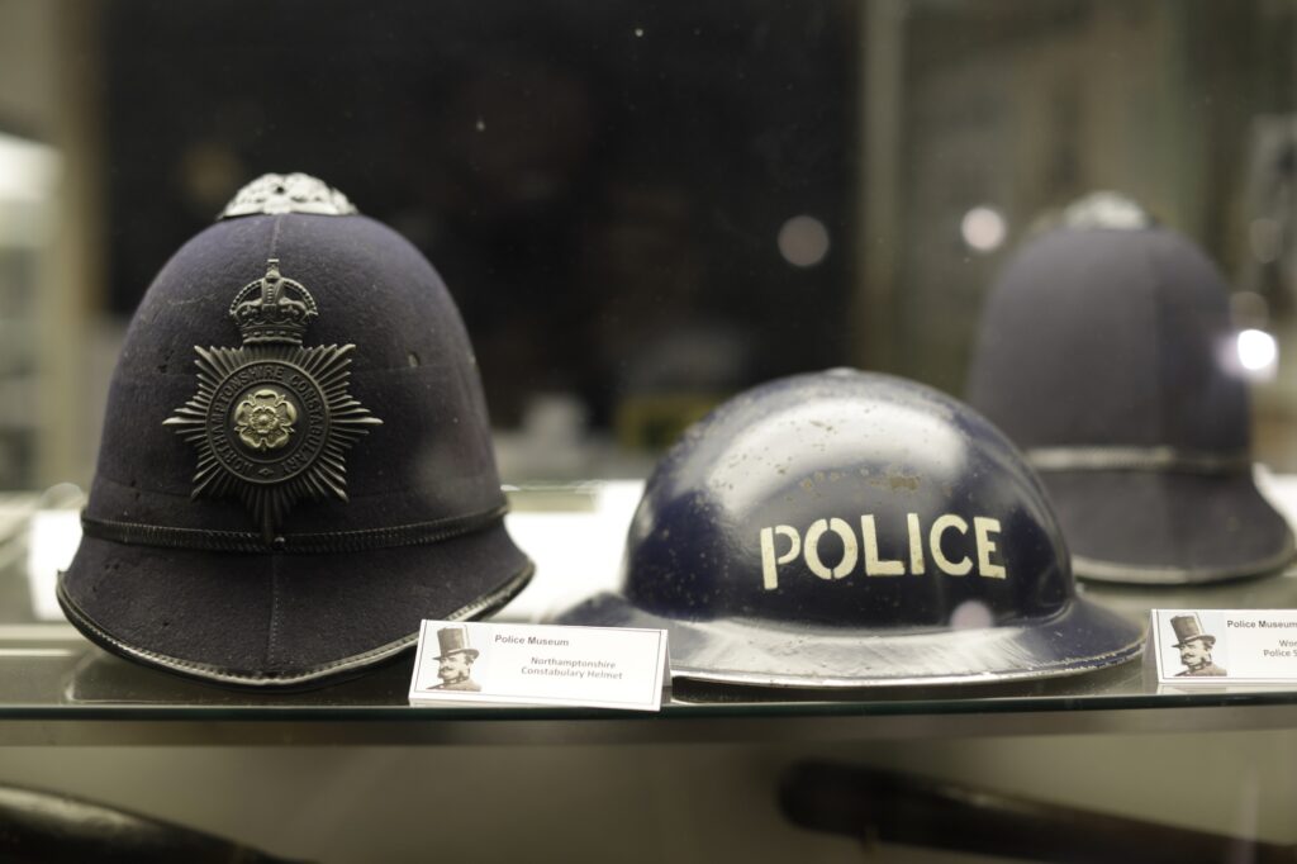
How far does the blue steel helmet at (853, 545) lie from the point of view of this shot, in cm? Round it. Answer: Maybe 95 centimeters.
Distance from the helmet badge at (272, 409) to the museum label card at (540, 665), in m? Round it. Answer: Around 0.18 meters.
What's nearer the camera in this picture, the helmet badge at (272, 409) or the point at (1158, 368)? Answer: The helmet badge at (272, 409) is closer.
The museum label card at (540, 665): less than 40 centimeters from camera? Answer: nope
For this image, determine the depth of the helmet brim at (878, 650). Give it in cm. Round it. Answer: About 93 centimeters.
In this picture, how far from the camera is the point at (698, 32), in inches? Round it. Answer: I'd estimate 49 inches.
